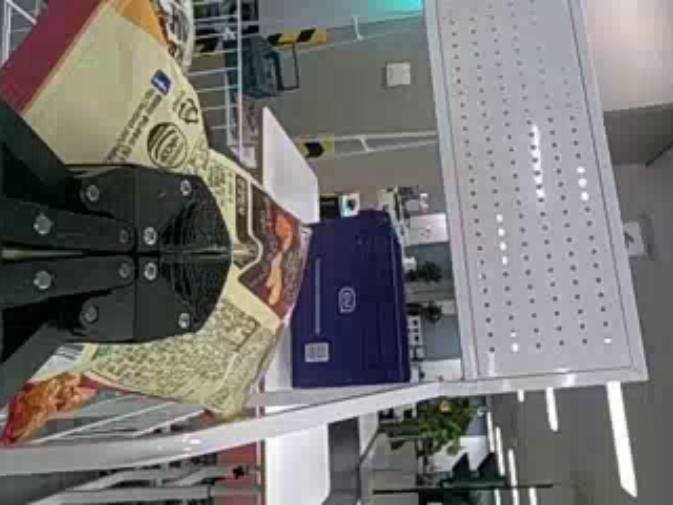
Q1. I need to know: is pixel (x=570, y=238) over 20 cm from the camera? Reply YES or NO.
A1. YES

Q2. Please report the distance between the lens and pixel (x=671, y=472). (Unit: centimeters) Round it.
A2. Maybe 265 cm.

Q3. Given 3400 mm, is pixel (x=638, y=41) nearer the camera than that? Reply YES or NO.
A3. YES

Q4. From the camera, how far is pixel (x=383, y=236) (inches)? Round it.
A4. Pixel (x=383, y=236) sits about 54 in away.

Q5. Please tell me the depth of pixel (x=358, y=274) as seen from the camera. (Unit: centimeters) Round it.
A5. 137 cm, roughly.

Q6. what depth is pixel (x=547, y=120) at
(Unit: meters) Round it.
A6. Somewhere near 0.51 m.

